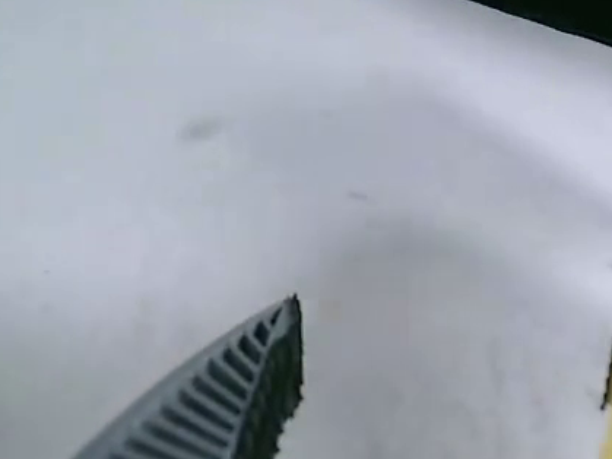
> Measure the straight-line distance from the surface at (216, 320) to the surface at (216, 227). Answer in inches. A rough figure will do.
2 inches.
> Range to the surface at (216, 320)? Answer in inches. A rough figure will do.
12 inches.
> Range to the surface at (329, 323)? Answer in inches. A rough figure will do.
12 inches.
